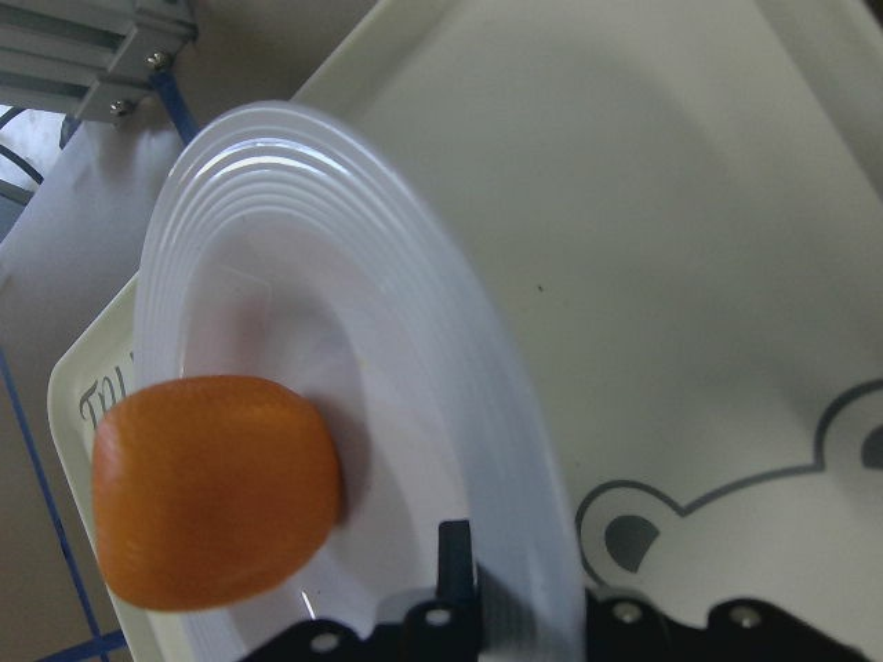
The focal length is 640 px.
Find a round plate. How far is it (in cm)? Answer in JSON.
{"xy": [298, 269], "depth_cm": 20.3}
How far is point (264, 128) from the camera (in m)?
0.17
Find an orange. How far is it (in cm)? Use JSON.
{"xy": [215, 472], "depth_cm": 18.8}
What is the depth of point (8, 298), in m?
0.39
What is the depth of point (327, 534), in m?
0.22
